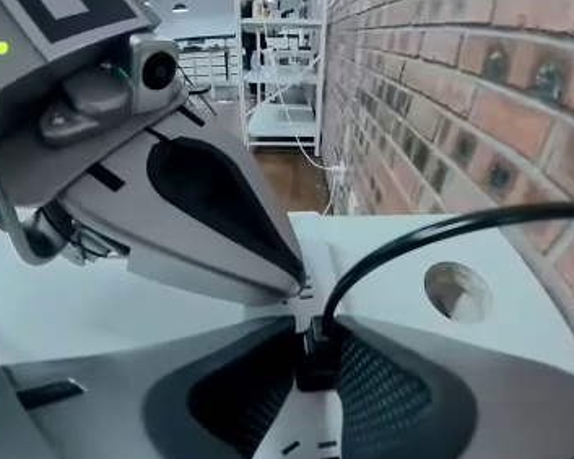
Prompt: Less than 0.047 meters between the lens and the black plug @ [316, 360]? (Y/N)
Response: N

Prompt: How far does the camera sit from the spot at pixel [117, 249]? Roughly is fine.
Response: Maybe 0.09 meters.

Prompt: The spot at pixel [418, 74]: more than 0.2 meters from the lens or not? (Y/N)
Response: Y

Prompt: Check whether the distance from the camera to the spot at pixel [387, 2] exceeds 1 meter. (Y/N)
Response: N

Prompt: Depth reading at the spot at pixel [145, 214]? Roughly is fine.
Response: It's 0.08 meters away.

Prompt: Quick one: depth of the spot at pixel [332, 254]? Roughly is fine.
Response: Close to 0.20 meters.

Prompt: Say whether the spot at pixel [405, 131] sits closer to the lens than the spot at pixel [130, 170] does. (Y/N)
Response: N

